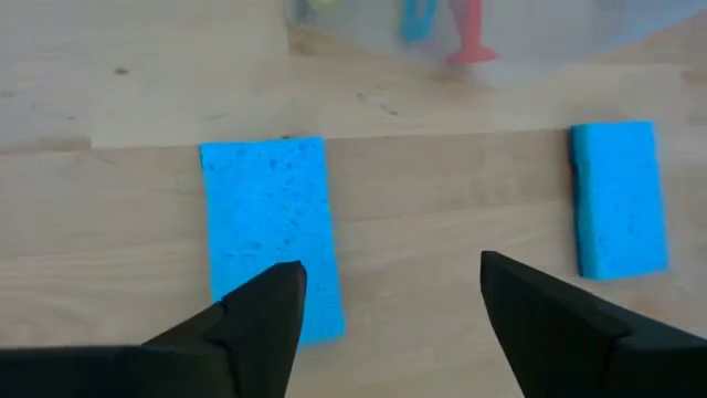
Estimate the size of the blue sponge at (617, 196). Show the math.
Physical size ~ 10.3 cm
Endpoints: (610, 123), (625, 277)
Size in pixels = sqrt((625 - 610)**2 + (277 - 123)**2) = 155 px
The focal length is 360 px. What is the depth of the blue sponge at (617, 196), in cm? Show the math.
Distance from the camera = focal length * physical size / size in pixels = 360 * 10.3 / 155 = 23.9 cm
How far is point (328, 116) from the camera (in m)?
0.201
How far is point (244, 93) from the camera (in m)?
0.189
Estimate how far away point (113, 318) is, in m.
0.171
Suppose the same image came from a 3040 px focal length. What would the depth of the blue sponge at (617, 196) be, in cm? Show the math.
Distance from the camera = focal length * physical size / size in pixels = 3040 * 10.3 / 155 = 202.0 cm
